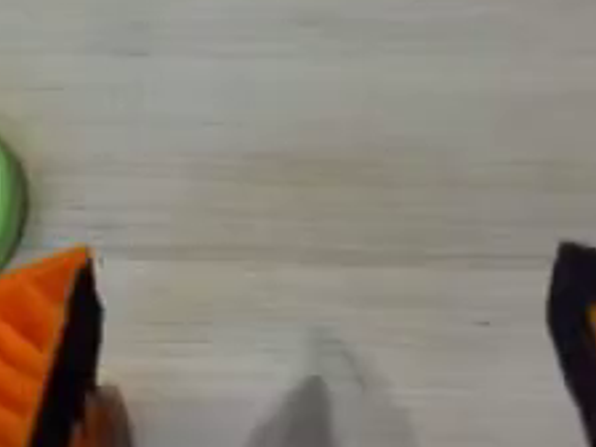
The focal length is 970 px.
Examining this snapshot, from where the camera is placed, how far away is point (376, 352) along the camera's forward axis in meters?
0.369

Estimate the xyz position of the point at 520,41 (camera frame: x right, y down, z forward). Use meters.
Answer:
(0.092, -0.076, 0.403)

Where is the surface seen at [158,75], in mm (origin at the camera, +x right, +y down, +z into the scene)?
(-59, -63, 415)

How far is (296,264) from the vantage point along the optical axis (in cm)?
38.3

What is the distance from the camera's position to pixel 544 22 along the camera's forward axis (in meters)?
0.405

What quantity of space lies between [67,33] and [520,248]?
0.703 ft

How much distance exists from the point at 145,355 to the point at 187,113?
0.103 m

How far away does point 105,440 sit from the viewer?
1.205 feet

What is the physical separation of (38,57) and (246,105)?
95 millimetres

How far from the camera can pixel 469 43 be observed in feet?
1.330

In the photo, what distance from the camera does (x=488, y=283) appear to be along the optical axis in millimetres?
373

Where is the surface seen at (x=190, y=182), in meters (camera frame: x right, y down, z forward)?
(-0.044, -0.017, 0.398)

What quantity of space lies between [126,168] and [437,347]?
14.6 cm

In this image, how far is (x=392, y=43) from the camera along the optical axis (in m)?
0.409

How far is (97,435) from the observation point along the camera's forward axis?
368 mm

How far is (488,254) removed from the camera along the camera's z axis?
37.7 centimetres
